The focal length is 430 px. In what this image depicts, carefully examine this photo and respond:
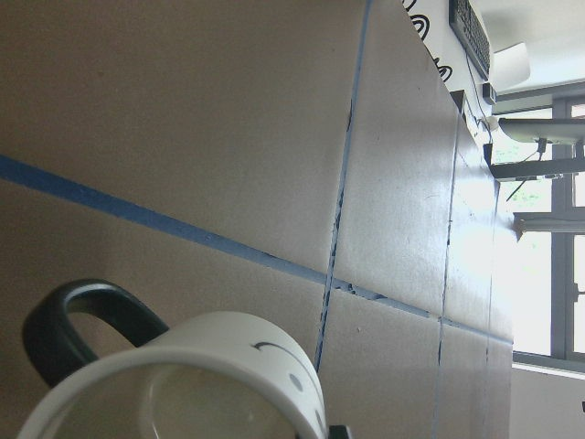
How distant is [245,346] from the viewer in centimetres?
14.8

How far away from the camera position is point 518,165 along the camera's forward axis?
1.220 m

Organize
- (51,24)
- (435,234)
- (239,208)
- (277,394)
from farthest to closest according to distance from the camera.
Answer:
(435,234) > (239,208) > (51,24) > (277,394)

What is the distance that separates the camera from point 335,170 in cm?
43.0

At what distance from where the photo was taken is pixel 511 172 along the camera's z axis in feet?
4.020

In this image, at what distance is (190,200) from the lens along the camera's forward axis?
0.903 feet

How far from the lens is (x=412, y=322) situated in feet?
1.996

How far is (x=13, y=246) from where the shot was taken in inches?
7.49

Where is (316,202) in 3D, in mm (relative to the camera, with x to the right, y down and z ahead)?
(22, -18, 400)

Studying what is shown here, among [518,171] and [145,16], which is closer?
[145,16]

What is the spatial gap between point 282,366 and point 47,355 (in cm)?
7.5

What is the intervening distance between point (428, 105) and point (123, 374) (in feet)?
2.093

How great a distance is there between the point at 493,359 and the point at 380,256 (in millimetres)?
772

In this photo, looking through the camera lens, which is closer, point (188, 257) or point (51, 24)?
point (51, 24)

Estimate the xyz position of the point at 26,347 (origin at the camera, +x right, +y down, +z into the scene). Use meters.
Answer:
(-0.081, 0.038, 0.128)

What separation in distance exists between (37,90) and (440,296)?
2.177ft

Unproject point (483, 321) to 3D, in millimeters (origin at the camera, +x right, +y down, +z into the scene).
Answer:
(451, 235, 1004)

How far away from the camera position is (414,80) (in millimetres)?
623

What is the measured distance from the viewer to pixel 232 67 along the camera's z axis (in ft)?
1.012

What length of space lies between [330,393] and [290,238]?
16.8 centimetres

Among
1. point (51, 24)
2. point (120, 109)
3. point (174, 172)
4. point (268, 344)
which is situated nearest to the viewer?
point (268, 344)

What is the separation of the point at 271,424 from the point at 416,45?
603 mm

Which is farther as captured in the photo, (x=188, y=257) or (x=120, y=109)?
(x=188, y=257)
